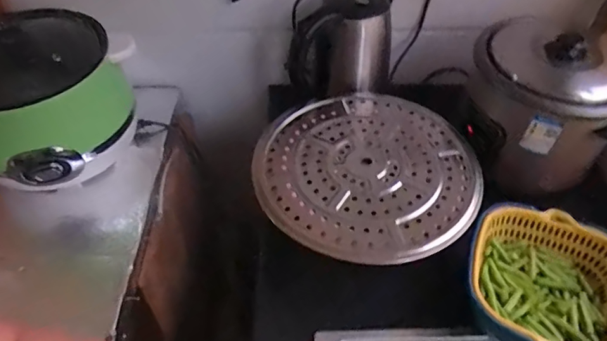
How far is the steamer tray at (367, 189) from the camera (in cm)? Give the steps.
Endpoints: (251, 178), (483, 179)
True span ≈ 33.5 cm
Span in the image = √((483 - 251)² + (179 - 178)²) = 232 px
Focal length ≈ 470 px
Distance from the camera = focal length · true span / span in the image = 470 · 33.5 / 232 = 67.9 cm
